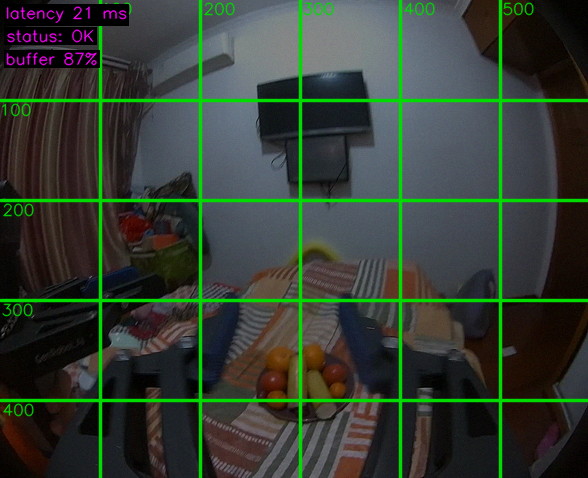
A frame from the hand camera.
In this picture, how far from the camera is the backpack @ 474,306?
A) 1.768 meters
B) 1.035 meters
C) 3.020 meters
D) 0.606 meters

B)

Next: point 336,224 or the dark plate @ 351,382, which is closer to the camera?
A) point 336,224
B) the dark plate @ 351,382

B)

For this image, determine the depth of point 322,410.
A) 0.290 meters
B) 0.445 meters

A)

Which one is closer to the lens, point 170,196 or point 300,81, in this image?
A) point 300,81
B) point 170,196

A)

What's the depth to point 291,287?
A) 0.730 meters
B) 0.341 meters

A)

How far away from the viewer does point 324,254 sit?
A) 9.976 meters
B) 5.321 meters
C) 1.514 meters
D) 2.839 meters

C)

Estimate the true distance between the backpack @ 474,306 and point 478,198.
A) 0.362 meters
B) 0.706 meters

B)

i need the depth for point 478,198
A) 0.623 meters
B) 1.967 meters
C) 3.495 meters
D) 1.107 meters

D)

